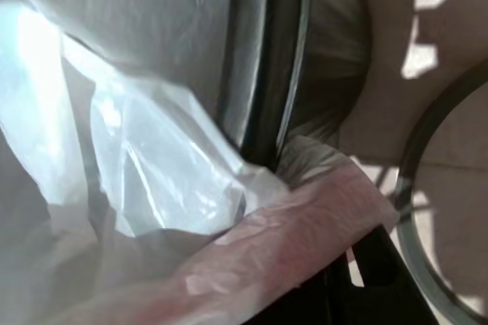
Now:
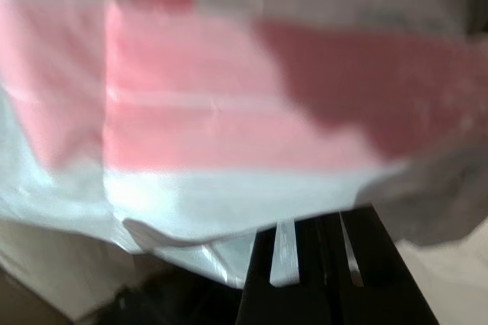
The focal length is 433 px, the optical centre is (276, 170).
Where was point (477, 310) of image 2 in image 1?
out of view
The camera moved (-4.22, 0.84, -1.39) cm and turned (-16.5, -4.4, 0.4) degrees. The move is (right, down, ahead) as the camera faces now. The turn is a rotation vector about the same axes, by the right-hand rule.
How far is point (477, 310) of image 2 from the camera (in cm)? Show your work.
In image 1: out of view, so can't triangulate
Depth ≈ 47.1 cm
